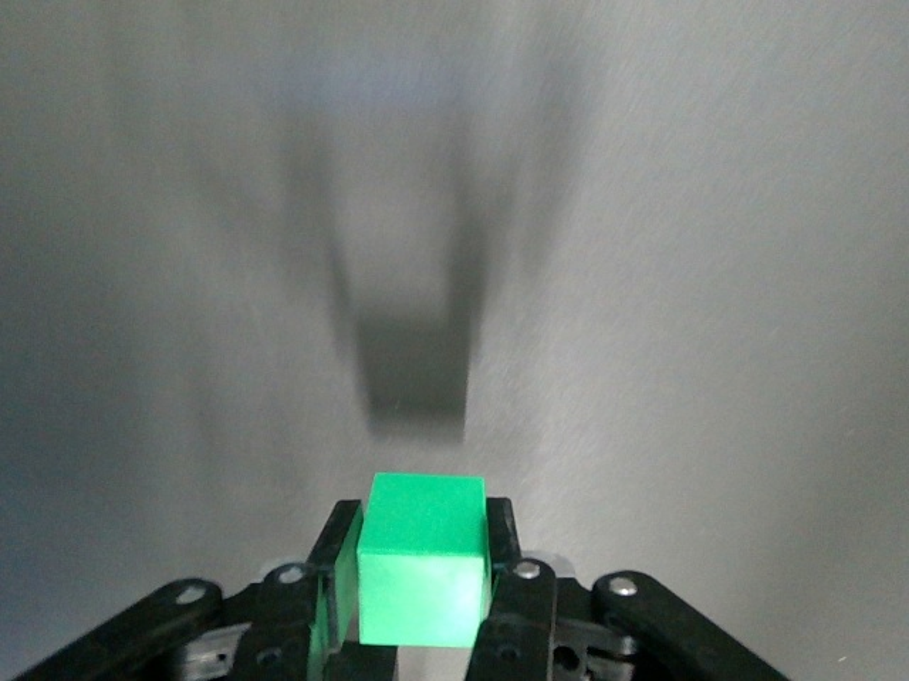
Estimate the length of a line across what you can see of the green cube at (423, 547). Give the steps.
Physical span ≈ 4.5 cm
Edges: (423, 474), (423, 646)
Span in the image = 646 − 474 = 172 px
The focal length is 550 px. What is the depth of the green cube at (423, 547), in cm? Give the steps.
Distance = focal length × physical span / span in the image = 550 × 4.5 / 172 = 14.4 cm
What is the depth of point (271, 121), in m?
0.163
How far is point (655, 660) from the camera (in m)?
0.093
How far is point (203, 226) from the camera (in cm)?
17.7
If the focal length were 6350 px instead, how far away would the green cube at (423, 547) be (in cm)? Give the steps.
Distance = focal length × physical span / span in the image = 6350 × 4.5 / 172 = 166.1 cm
